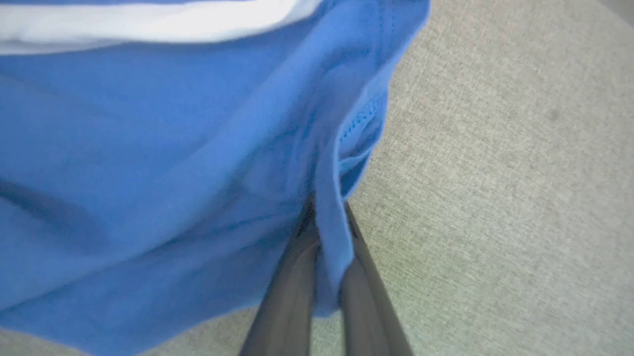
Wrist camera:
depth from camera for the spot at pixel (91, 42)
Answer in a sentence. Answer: I'd say 9.0 cm.
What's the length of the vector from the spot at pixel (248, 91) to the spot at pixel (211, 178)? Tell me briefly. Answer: Around 3.8 cm.
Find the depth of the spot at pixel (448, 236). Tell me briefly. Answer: Around 10.5 cm.
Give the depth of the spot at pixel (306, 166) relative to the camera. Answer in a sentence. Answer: The spot at pixel (306, 166) sits about 9.7 cm away.
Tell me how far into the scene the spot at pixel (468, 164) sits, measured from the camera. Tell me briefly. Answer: About 10.7 cm from the camera.
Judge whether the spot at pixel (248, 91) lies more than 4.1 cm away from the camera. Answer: yep
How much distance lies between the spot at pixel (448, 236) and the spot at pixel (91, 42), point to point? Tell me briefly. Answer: Somewhere around 16.3 cm.
